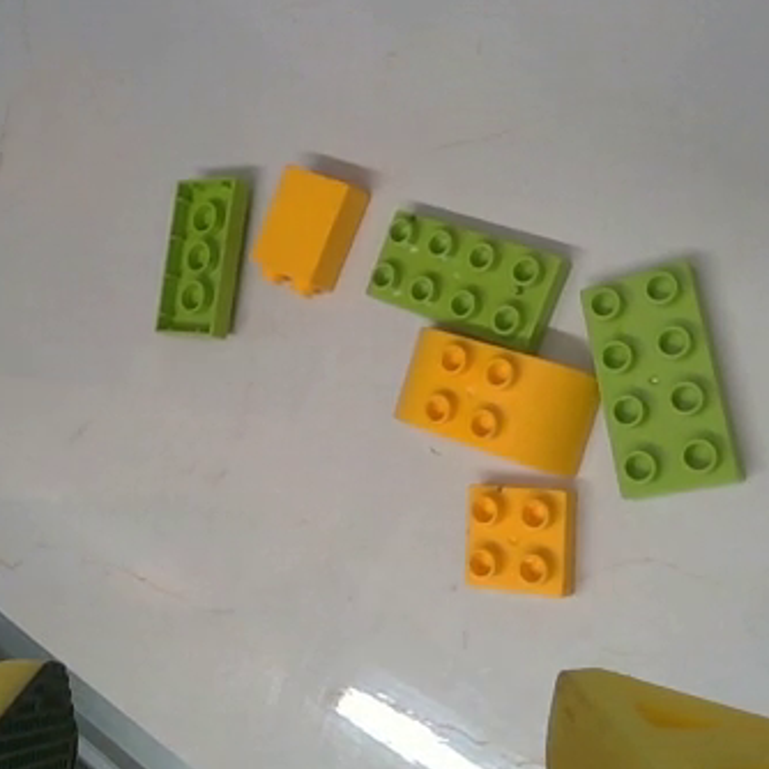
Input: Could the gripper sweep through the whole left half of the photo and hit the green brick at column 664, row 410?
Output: no
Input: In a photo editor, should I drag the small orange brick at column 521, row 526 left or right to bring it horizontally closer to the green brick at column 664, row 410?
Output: right
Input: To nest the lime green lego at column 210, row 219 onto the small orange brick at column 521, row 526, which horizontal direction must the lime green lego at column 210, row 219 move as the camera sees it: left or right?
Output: right
